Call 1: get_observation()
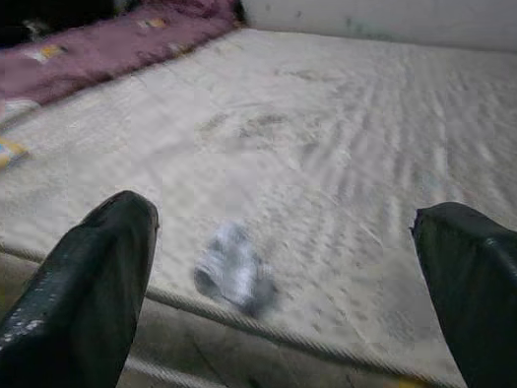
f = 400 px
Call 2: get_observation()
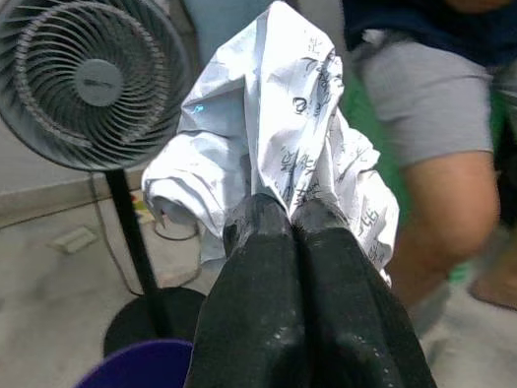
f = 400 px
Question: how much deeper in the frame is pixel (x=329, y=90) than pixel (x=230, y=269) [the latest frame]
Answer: About 4.6 cm

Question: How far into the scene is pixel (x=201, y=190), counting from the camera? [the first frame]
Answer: About 52.0 cm

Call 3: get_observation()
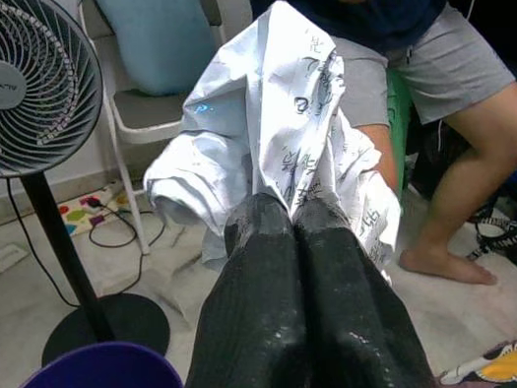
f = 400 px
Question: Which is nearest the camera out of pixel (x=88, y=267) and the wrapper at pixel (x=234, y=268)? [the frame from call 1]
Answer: Pixel (x=88, y=267)

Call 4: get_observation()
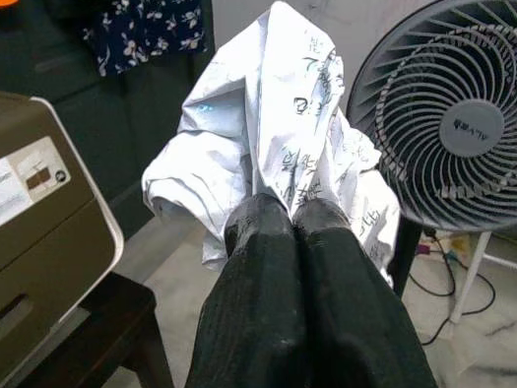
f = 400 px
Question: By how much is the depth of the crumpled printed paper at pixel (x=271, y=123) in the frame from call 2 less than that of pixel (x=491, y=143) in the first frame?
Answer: 57.2 cm

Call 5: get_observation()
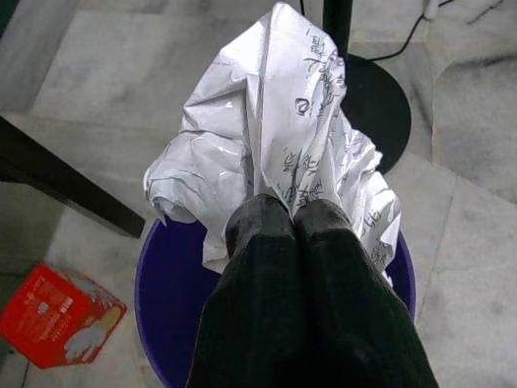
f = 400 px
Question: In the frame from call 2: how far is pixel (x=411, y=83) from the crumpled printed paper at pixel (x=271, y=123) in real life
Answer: About 59.6 cm

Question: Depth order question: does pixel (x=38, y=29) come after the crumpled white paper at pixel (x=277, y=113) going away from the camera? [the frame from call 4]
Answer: Yes

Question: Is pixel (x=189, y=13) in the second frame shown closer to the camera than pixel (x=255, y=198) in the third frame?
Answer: No

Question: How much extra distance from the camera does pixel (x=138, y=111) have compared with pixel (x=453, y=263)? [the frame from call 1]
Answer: About 67.1 cm

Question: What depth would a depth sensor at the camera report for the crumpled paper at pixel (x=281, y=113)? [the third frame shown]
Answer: About 10.7 cm

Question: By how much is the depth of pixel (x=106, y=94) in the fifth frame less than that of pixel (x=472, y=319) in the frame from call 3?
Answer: 13.1 cm

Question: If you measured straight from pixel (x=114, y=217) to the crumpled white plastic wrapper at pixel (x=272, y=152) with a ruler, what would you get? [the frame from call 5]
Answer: About 55.3 cm

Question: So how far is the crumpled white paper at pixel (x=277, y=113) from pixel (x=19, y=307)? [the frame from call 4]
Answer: About 36.0 cm

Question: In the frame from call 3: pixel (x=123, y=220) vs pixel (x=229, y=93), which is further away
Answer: Pixel (x=123, y=220)

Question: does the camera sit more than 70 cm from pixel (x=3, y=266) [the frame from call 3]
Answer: Yes

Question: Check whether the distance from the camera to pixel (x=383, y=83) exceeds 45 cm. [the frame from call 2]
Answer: Yes

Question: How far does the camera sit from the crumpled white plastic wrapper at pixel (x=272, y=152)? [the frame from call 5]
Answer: About 11.8 cm

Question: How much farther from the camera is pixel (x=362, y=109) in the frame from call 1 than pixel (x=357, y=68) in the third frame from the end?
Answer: 11.3 cm

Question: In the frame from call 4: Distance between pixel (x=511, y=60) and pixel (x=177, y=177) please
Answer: About 39.7 cm

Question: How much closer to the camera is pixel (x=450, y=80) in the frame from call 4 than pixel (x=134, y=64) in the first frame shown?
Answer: 57.5 cm

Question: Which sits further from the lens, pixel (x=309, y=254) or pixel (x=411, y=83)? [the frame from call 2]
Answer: Pixel (x=411, y=83)

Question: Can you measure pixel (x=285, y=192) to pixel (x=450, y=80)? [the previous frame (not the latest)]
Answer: About 37.5 cm

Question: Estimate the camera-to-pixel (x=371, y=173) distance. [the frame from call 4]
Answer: About 14.5 cm

